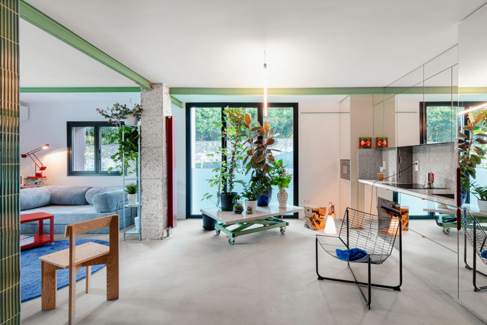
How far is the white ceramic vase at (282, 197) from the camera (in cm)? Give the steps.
Endpoints: (282, 187), (282, 208)
Real size: about 39.3 cm
Size in the image = 208 - 187 = 21 px
Focal length: about 250 px
Depth = focal length * real size / size in the image = 250 * 39.3 / 21 = 467.9 cm
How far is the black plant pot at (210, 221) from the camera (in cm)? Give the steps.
Endpoints: (206, 215), (206, 230)
Real size: about 29.9 cm
Size in the image = 230 - 215 = 15 px
Depth = focal length * real size / size in the image = 250 * 29.9 / 15 = 498.3 cm
